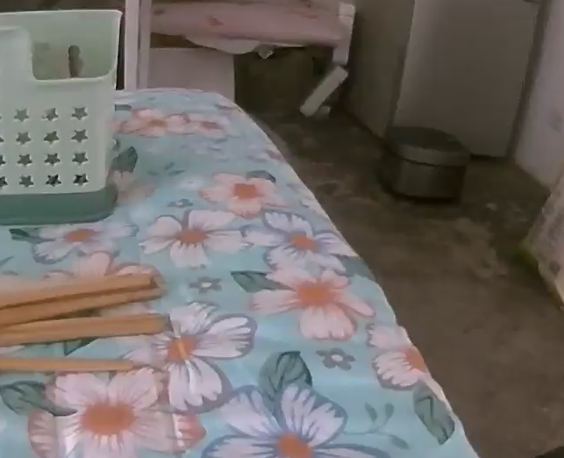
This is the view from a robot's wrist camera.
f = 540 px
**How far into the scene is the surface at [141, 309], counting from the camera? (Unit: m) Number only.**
0.265

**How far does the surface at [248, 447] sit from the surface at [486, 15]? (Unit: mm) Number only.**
2061

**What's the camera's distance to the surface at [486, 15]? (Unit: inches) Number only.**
73.0

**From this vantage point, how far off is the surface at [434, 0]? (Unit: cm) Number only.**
180.4

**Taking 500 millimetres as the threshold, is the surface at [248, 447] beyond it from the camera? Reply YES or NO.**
NO

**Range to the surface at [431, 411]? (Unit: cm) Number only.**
22.9

